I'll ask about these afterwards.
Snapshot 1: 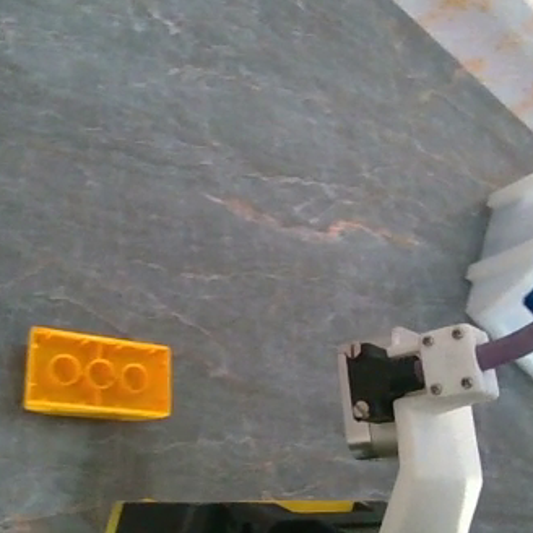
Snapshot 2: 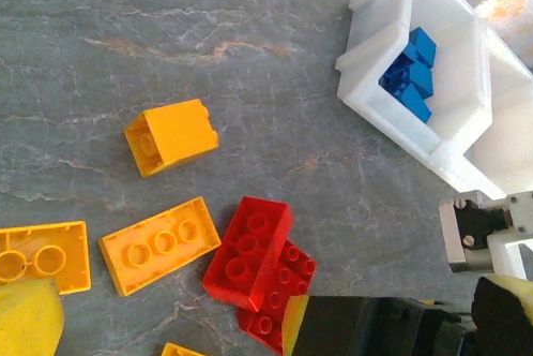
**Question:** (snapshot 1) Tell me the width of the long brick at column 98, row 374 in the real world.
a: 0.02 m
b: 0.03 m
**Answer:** b

